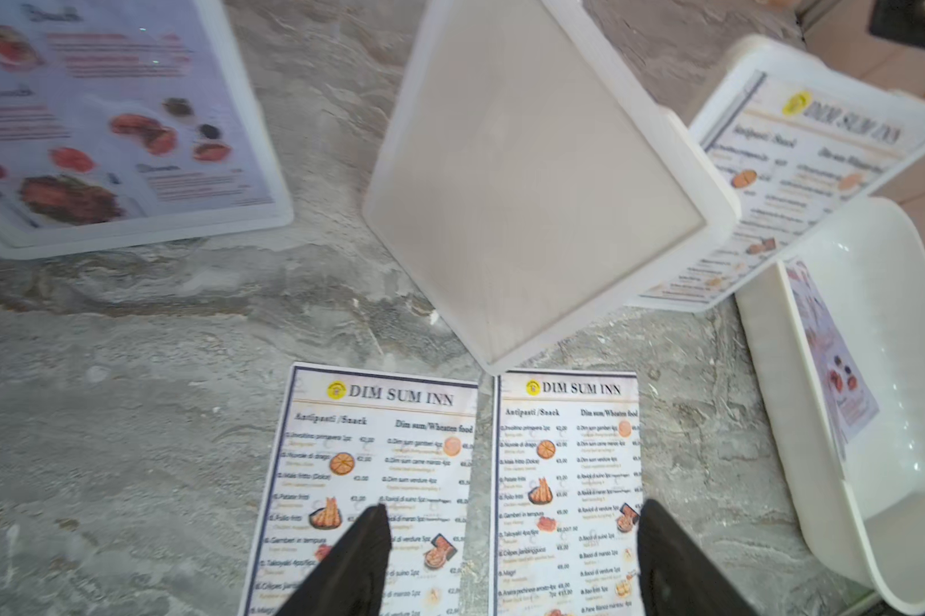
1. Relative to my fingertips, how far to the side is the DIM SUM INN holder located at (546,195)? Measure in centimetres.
1.8 centimetres to the right
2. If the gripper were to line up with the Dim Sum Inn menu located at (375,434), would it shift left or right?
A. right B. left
B. left
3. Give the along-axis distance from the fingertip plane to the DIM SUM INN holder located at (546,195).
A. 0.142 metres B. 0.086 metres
A. 0.142 metres
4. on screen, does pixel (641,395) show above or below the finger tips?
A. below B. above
B. above
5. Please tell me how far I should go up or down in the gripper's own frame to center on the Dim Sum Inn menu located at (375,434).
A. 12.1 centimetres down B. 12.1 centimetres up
A. 12.1 centimetres down
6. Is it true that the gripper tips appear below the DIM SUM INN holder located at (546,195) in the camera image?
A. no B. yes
B. yes
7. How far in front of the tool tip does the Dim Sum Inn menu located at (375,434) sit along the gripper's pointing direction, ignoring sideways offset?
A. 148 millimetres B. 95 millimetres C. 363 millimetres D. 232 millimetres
A. 148 millimetres
